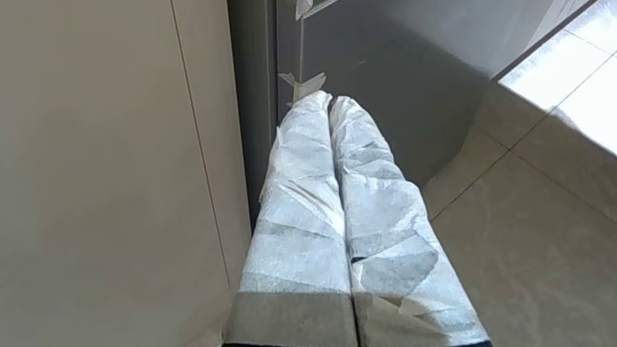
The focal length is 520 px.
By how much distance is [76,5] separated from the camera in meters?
0.416

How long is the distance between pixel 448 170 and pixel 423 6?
2.428ft

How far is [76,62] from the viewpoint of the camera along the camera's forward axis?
45.3cm

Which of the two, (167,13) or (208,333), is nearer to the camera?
(167,13)

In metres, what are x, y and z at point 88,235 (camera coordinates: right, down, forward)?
(-0.271, 0.074, 0.629)

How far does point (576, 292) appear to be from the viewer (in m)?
1.197

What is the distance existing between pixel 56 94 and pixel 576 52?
1.634 meters

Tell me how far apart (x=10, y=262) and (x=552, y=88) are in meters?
1.483

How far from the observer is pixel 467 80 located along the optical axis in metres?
1.037

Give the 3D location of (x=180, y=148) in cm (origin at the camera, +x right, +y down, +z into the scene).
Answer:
(-16.3, -3.3, 64.8)

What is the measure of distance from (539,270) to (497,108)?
0.492 meters

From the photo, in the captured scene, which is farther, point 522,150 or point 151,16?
point 522,150

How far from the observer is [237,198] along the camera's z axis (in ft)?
2.773

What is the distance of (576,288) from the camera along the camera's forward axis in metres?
1.202

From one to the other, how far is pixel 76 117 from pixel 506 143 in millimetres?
1203

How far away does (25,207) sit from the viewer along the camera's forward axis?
20.71 inches

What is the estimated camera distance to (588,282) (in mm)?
1211

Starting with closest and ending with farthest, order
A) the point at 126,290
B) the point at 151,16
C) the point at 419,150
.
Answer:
the point at 151,16 → the point at 126,290 → the point at 419,150

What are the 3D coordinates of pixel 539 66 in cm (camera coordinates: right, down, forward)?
(70.6, -33.5, 161.0)

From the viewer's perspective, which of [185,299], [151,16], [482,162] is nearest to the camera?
[151,16]

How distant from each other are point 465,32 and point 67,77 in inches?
25.44

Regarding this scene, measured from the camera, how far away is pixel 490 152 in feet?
4.617

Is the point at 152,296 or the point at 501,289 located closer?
the point at 152,296
